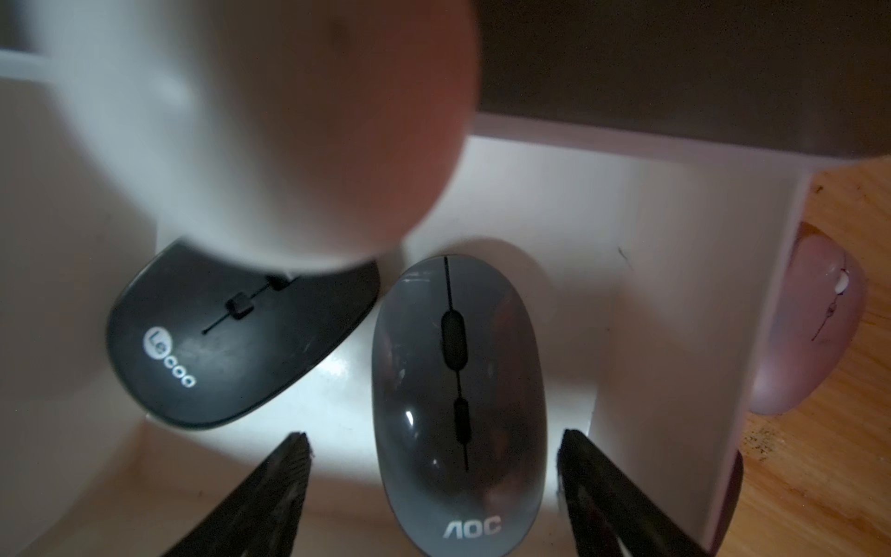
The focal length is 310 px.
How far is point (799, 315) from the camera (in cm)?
18.5
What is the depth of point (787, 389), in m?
0.189
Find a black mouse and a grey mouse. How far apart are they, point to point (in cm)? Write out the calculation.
Black mouse: pixel (206, 347), depth: about 9.8 cm
Grey mouse: pixel (458, 385), depth: about 9.9 cm
Difference in the image plane: about 8.0 cm
Depth difference = 9.9 - 9.8 = 0.1 cm
Distance = sqrt(difference in the image plane^2 + depth difference^2) = sqrt(8.0^2 + 0.1^2) = 8.0 cm
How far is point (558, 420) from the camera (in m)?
0.134
